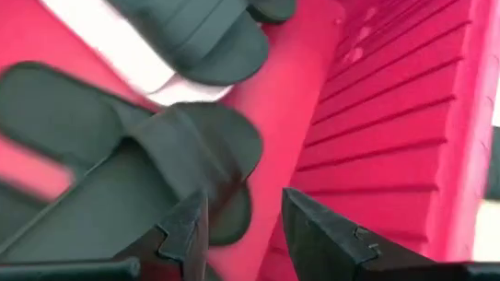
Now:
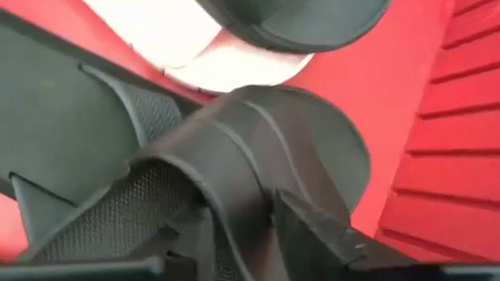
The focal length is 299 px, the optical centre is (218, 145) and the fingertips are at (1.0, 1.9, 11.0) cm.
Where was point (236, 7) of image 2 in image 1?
[178, 62]
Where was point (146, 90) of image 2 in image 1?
[132, 107]
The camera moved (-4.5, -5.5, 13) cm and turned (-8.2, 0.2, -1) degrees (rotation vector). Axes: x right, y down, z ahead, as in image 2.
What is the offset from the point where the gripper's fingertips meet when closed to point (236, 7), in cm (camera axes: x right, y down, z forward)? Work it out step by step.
In image 1: (178, 62)
Lens distortion: small
With the camera's turn undone = (178, 62) rotated by (8.2, -0.2, 1) degrees = (177, 13)
Parallax in x = 177 - 236 = -59 px
Pixels from centre = 177 - 218 = -41 px
Depth = (focal length × move right - pixels from centre × move ahead) / parallax = (299 × (-4.5) - (-41) × 13) / (-59) = (-1345.5 - (-533)) / (-59) = -812.5 / (-59) = 13.8 cm
Right of the camera = (x - centre x) × depth / focal length = (236 - 218) × 13.8 / 299 = 0.8 cm
Down from the camera = (y - centre y) × depth / focal length = (7 - 145) × 13.8 / 299 = -6.4 cm
Offset = (right, down, depth) - fingertips = (0.8, -6.4, 13.8) - (1.0, 1.9, 11.0) = (-0.2, -8.3, 2.8) cm
Between the fingers? no
